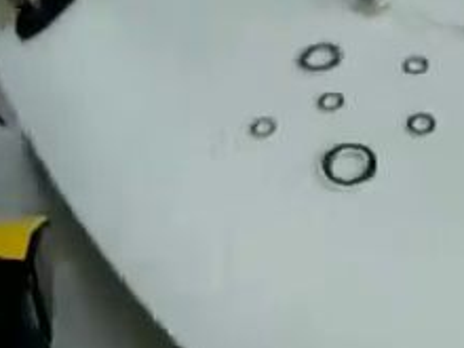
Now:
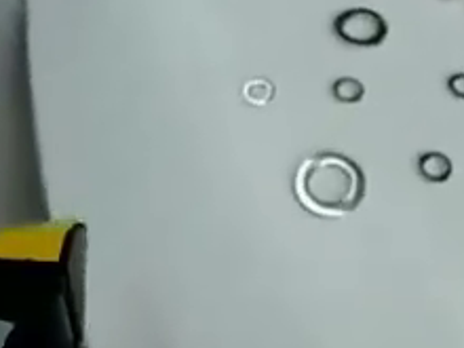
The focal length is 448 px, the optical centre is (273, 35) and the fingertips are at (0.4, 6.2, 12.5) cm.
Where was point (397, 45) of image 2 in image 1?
[353, 58]
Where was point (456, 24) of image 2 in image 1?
[392, 28]
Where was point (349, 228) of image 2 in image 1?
[373, 191]
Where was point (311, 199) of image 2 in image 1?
[337, 182]
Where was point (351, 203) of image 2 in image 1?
[368, 172]
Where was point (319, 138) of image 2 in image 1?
[324, 139]
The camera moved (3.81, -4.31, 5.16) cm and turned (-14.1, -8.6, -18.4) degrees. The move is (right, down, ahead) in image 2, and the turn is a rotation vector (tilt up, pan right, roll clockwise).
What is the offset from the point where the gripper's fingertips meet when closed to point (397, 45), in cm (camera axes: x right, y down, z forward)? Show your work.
Same point in image 1: (353, 58)
Lens distortion: small
Corrected for the turn = (353, 58) rotated by (14.1, 8.6, 18.4) degrees = (431, -16)
Shift in y = -16 − 45 = -61 px
Pixels from centre = -16 − 35 = -51 px
Depth = (focal length × move down − pixels from centre × move ahead) / shift = (448 × (-4.31) − (-51) × 5.16) / (-61) = (-1930.88 − (-263.16)) / (-61) = -1667.72 / (-61) = 27.3 cm
Right of the camera ≈ 7.8 cm
Down from the camera ≈ 0.6 cm
From the fingertips = (right, down, depth) − fingertips = (7.8, 0.6, 27.3) − (0.4, 6.2, 12.5) = (7.4, -5.6, 14.8) cm
Is that point where the fingertips would close? no
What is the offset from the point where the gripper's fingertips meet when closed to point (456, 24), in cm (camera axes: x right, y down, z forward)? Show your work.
Same point in image 1: (392, 28)
Lens distortion: large, but it mostly cancels out here
Corrected for the turn = (392, 28) rotated by (14.1, 8.6, 18.4) degrees = (485, -33)
Shift in y = -33 − 24 = -57 px
Pixels from centre = -33 − 35 = -68 px
Depth = (focal length × move down − pixels from centre × move ahead) / shift = (448 × (-4.31) − (-68) × 5.16) / (-57) = (-1930.88 − (-350.88)) / (-57) = -1580 / (-57) = 27.7 cm
Right of the camera ≈ 12.0 cm
Down from the camera ≈ -0.7 cm
From the fingertips = (right, down, depth) − fingertips = (12.0, -0.7, 27.7) − (0.4, 6.2, 12.5) = (11.6, -6.9, 15.2) cm
Is that point where the fingertips would close? no
